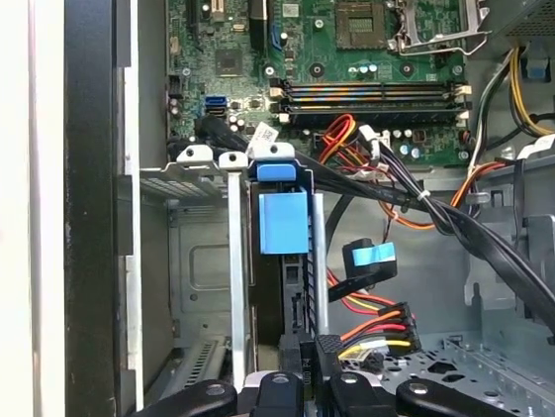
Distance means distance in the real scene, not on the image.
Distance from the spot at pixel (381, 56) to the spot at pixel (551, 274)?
8.0 inches
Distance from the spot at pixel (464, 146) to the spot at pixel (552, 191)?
3.9 inches
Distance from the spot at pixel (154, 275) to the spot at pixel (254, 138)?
4.5 inches
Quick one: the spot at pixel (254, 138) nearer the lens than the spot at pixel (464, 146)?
yes
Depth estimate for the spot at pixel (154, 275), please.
10.4 inches
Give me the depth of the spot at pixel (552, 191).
9.1 inches
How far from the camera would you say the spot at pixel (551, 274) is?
9.3 inches
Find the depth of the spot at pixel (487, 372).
10.1 inches
